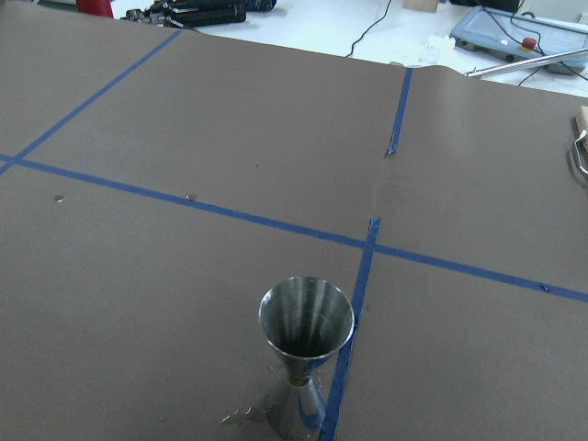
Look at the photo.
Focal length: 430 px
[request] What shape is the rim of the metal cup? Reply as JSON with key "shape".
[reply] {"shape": "round"}
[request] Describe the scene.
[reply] A shiny metal double-ended cup, like a jigger, stands on a brownish-grey tabletop marked with strips of blue tape. Beyond the far edge of the table are some cables, dark equipment and a bluish-grey object on a pale surface.
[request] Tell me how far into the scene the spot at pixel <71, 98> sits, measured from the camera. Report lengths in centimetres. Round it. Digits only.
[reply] 58
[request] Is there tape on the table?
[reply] Yes, several blue strips.
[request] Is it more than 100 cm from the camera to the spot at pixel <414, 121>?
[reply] no
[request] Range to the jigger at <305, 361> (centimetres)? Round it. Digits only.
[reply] 20
